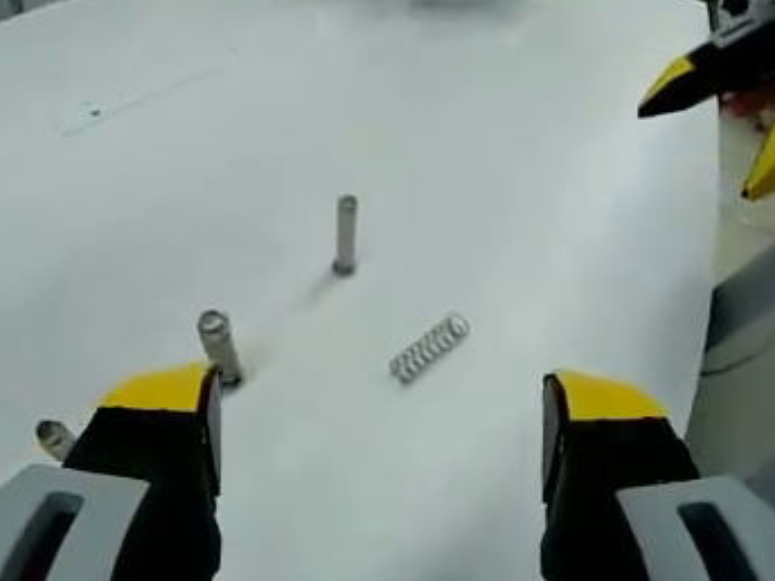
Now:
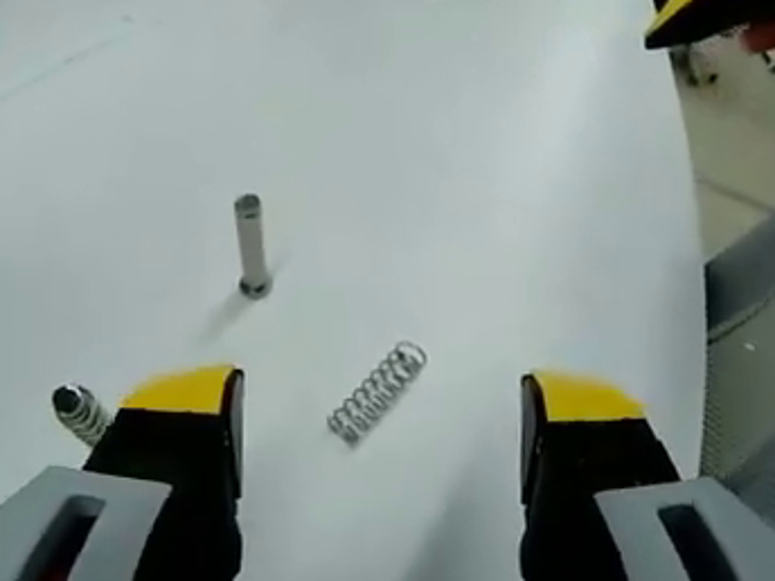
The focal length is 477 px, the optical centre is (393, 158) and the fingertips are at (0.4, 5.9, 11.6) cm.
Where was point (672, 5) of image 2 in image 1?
[662, 79]
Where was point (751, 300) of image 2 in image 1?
[750, 318]
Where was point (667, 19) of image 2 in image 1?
[658, 91]
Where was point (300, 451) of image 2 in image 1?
[362, 392]
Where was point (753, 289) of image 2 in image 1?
[752, 309]
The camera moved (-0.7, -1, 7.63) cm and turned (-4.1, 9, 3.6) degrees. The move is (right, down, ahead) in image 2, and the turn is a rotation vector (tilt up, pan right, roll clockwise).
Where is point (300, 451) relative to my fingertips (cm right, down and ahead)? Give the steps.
Same point in image 1: (362, 392)
Lens distortion: too large to triangulate
Estimated depth ≈ 16.3 cm
Right of the camera ≈ -3.7 cm
Down from the camera ≈ 11.8 cm
From the fingertips = (right, down, depth) − fingertips = (-3.7, 11.8, 16.3) − (0.4, 5.9, 11.6) = (-4.1, 5.9, 4.7) cm
Between the fingers? no
